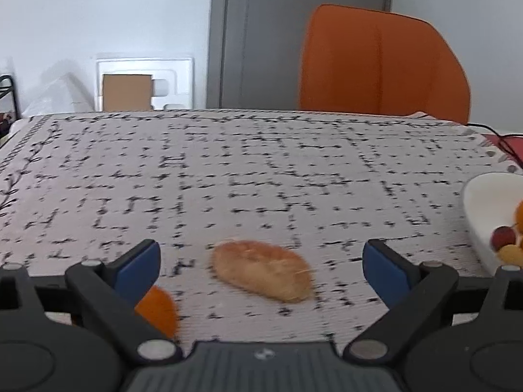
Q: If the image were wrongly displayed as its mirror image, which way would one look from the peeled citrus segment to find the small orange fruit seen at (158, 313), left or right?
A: right
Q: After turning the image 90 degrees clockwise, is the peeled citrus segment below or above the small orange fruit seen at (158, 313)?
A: below
